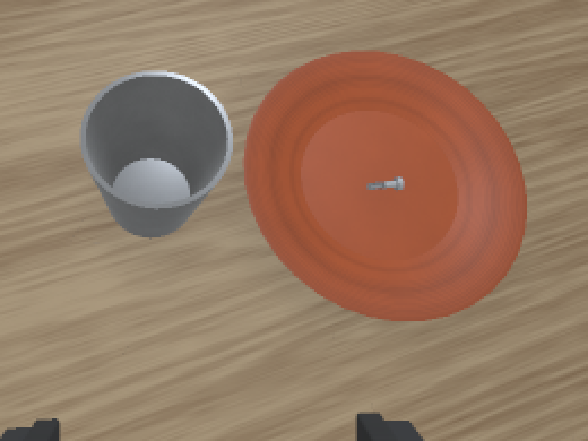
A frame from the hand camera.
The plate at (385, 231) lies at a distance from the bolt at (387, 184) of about 33 mm.
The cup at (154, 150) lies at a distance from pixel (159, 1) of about 136 mm.
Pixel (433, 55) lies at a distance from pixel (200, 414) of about 327 mm.
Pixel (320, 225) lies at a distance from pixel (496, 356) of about 142 mm.
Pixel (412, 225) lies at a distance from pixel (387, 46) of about 150 mm.
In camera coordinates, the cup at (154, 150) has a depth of 430 mm.
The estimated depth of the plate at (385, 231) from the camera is 464 mm.
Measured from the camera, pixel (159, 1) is 487 mm away.
